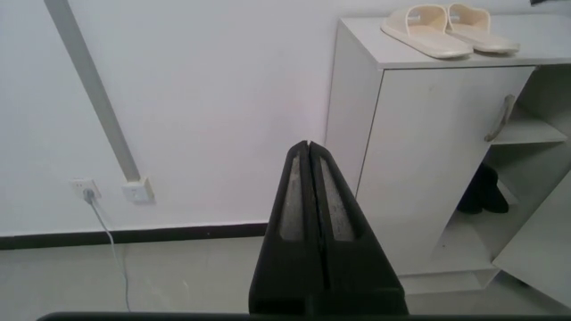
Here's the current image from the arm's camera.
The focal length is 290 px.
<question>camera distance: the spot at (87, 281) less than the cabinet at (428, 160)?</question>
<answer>No</answer>
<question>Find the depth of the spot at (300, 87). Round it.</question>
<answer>81 centimetres</answer>
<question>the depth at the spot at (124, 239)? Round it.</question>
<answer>111 centimetres</answer>
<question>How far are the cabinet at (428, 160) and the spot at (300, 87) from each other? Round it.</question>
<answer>39 centimetres</answer>
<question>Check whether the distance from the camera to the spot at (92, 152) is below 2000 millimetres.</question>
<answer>Yes</answer>
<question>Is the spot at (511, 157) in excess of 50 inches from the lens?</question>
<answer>No</answer>
